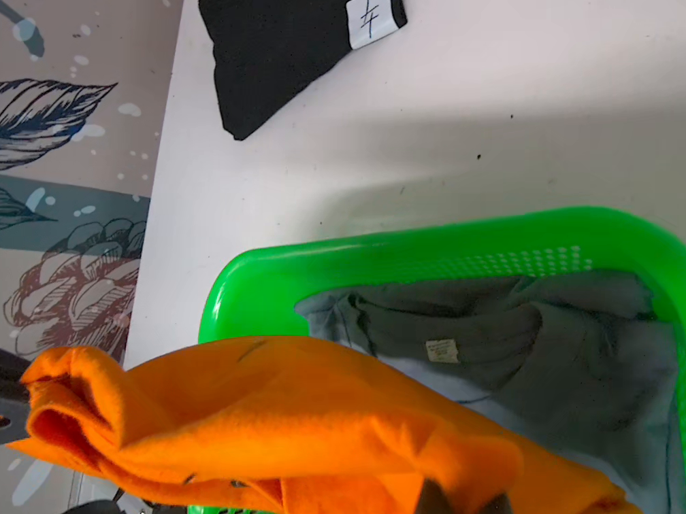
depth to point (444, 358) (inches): 13.2
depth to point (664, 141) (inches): 10.0
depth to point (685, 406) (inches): 7.5
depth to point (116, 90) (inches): 28.5
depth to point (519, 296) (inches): 10.9
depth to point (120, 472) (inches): 5.9
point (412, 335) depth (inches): 13.9
